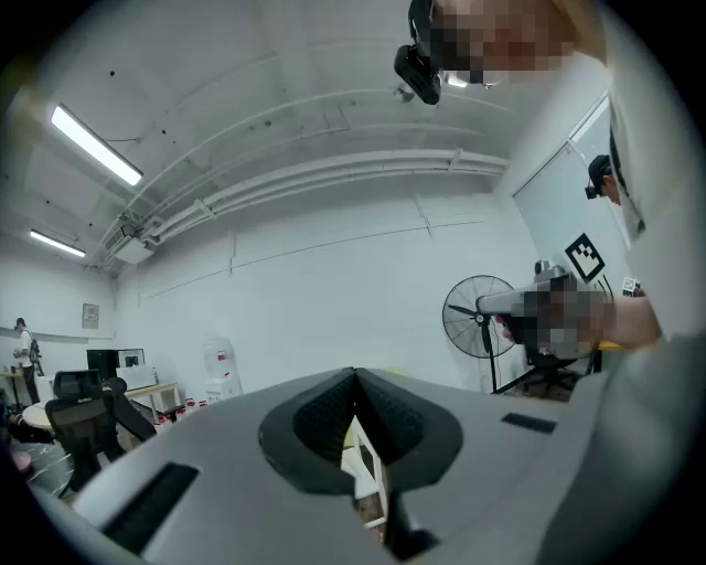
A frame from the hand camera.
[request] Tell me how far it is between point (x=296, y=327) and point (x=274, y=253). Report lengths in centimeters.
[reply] 96 cm.
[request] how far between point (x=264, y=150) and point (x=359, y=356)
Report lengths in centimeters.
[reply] 275 cm.
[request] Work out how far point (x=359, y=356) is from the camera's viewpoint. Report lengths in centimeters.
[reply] 166 cm.
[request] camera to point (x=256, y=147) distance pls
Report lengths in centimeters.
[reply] 182 cm.
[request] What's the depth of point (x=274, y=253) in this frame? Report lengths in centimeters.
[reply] 197 cm.
